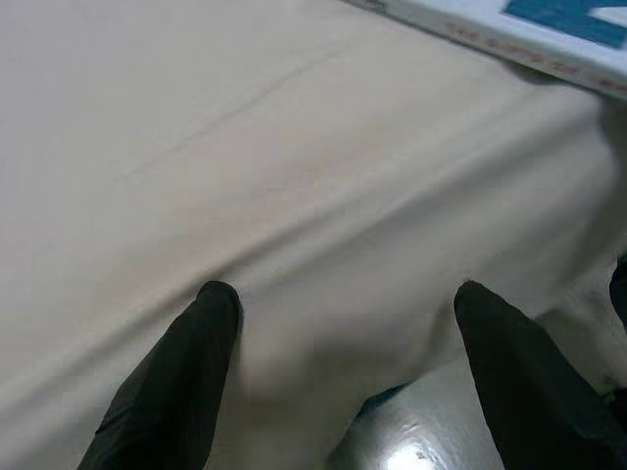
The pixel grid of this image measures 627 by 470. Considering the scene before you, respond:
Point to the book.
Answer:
[509, 33]

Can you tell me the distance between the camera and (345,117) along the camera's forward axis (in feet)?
0.441

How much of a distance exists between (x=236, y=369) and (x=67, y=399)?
42 millimetres

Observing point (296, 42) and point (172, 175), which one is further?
point (296, 42)

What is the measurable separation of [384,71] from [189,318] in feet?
0.359

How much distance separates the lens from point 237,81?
0.475 ft

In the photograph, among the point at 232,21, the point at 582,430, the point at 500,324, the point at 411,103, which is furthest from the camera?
the point at 232,21

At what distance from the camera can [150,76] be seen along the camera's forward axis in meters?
0.152

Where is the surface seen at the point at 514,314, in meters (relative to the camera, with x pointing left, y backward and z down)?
(-0.043, -0.086, 0.018)

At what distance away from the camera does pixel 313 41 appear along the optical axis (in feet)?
0.496

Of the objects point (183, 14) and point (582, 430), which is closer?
point (582, 430)

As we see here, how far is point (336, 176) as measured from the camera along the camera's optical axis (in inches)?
4.97

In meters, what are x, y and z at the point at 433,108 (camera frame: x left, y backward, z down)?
(-0.040, -0.136, -0.043)

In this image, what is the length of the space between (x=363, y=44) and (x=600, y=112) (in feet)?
0.282

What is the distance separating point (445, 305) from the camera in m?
0.122

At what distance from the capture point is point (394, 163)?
12.8 centimetres

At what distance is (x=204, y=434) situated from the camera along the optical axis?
7.7cm

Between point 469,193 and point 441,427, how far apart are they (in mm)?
458
